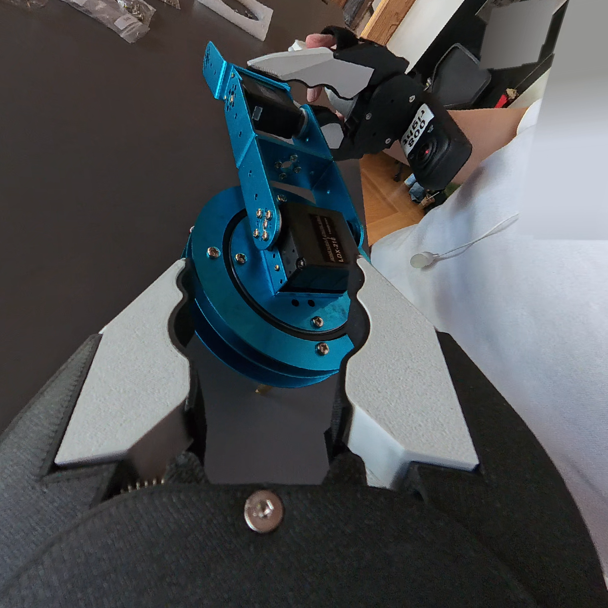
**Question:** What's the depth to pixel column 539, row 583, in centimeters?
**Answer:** The camera is 5.2 centimeters from pixel column 539, row 583.

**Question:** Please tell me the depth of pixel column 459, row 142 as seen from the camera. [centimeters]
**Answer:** Depth: 25.2 centimeters.

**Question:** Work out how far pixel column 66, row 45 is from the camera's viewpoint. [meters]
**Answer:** Roughly 0.265 meters from the viewpoint.

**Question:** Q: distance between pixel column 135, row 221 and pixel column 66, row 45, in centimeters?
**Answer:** About 20.8 centimeters, straight-line.

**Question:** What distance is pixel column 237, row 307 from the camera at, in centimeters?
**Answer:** It's roughly 14.3 centimeters from the lens.

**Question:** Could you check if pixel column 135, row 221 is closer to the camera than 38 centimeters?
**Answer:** yes

